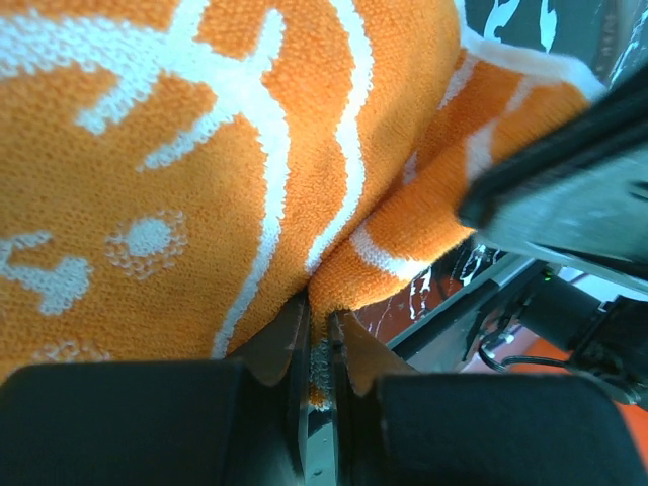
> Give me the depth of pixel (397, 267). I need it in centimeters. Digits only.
12.4
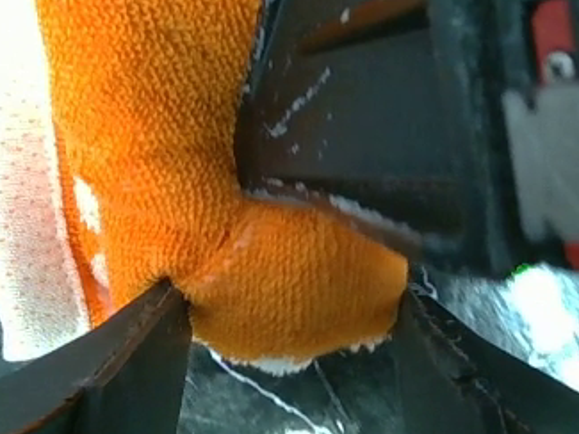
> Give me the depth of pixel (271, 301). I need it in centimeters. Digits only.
12.8
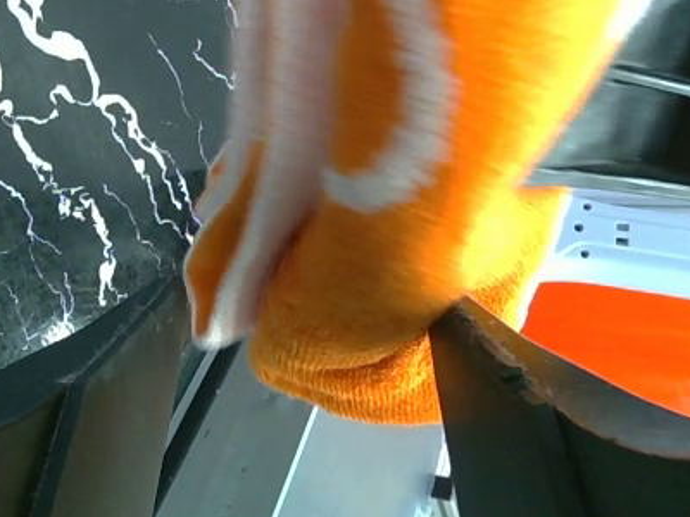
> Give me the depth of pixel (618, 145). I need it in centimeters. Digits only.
15.0
